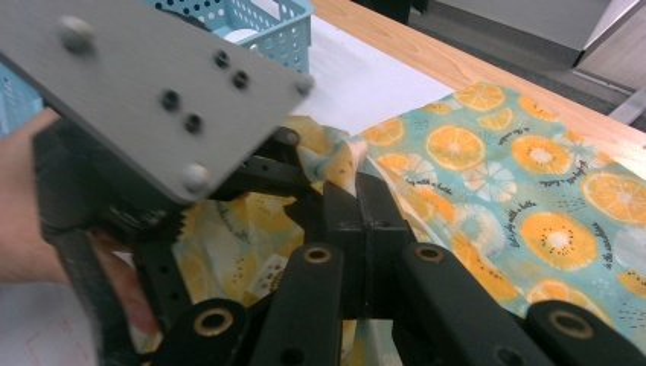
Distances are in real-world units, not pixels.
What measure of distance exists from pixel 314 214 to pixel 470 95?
0.244m

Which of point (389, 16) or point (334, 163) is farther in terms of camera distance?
point (389, 16)

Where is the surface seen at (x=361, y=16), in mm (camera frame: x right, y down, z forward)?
(61, -258, 512)

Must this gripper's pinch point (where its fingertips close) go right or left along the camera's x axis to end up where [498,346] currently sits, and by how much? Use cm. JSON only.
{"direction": "right", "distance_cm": 2.3}

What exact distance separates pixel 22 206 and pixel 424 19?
199.2 cm

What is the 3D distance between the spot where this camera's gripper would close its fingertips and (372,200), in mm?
13

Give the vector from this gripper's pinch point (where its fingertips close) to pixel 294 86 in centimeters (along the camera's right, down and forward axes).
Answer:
(-1.6, -3.2, -2.5)

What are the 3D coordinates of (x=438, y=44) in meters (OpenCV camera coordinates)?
(0.157, -0.187, 0.448)

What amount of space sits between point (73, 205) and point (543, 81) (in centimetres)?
166.3

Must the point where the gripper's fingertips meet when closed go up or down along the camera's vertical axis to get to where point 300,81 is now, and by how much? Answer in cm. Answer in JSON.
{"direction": "up", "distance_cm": 3.4}

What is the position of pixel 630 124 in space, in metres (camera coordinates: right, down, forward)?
(1.053, -0.200, 1.128)

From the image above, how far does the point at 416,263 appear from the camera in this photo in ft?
0.282

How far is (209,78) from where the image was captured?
0.074 metres

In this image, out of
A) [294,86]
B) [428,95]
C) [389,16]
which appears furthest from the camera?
[389,16]

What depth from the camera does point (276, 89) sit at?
8.3 centimetres

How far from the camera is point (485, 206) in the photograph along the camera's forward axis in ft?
0.855

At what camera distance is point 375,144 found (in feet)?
0.997

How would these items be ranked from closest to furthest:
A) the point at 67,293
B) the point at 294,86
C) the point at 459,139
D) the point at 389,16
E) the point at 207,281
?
the point at 294,86
the point at 207,281
the point at 67,293
the point at 459,139
the point at 389,16

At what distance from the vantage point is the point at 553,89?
1327mm

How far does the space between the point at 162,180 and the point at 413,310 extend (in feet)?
0.225

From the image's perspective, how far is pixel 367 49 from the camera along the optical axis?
1.349 feet

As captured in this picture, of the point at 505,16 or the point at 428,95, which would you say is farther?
the point at 505,16

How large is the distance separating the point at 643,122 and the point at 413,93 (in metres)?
1.305

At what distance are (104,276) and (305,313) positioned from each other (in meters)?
0.056

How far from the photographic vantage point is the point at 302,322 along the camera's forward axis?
0.220 ft

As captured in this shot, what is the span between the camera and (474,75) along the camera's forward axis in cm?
40.2

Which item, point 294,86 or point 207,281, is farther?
point 207,281
